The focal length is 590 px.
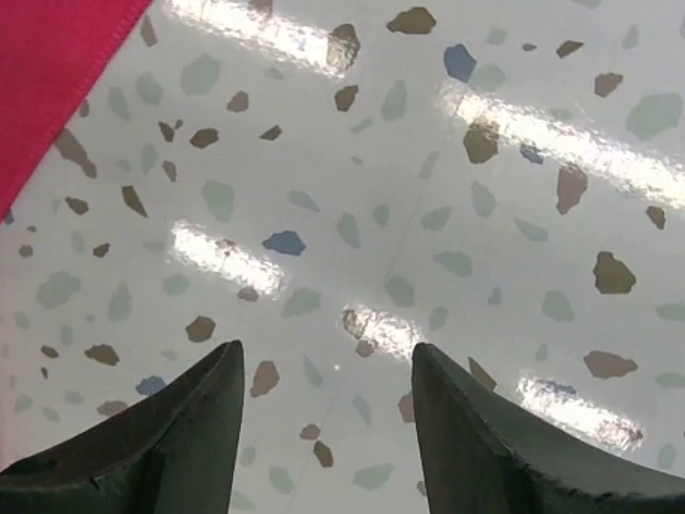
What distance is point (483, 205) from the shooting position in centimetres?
25.1

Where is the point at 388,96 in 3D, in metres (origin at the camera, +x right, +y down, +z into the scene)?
(0.019, -0.068, 0.254)

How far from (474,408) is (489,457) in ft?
0.068

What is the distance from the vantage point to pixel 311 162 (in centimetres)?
26.4

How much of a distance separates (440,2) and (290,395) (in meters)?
0.185

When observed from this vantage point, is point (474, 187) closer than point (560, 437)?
No

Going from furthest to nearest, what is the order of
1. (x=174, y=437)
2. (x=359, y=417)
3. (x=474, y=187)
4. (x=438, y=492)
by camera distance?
1. (x=359, y=417)
2. (x=474, y=187)
3. (x=438, y=492)
4. (x=174, y=437)

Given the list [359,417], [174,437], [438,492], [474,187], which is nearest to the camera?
[174,437]

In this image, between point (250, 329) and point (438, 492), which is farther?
point (250, 329)

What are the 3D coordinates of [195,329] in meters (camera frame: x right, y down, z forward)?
(-0.072, 0.035, 0.285)

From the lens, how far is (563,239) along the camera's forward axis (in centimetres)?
24.7

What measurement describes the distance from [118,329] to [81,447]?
227 mm

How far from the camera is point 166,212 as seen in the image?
0.280m

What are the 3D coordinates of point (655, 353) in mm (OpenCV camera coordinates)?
(131, 40, 244)

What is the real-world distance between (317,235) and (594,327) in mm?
125

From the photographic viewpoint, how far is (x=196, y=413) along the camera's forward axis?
0.316 feet

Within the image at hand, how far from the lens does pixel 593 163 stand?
24.1cm

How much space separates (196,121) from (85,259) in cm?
9.1

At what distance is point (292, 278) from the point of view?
27.2 cm

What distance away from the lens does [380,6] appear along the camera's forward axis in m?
0.250

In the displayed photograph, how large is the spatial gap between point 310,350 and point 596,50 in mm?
174

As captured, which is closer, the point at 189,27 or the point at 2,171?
the point at 189,27

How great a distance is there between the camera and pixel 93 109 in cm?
28.1
